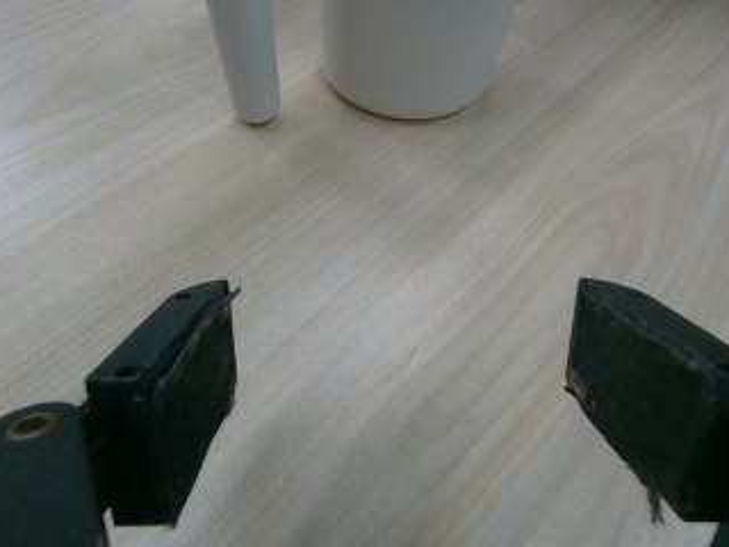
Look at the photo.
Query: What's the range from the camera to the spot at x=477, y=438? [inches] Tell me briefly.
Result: Depth: 5.0 inches.
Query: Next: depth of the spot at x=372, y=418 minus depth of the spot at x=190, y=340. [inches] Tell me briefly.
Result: by 2.0 inches
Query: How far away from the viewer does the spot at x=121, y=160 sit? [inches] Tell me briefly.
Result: I'd say 6.8 inches.
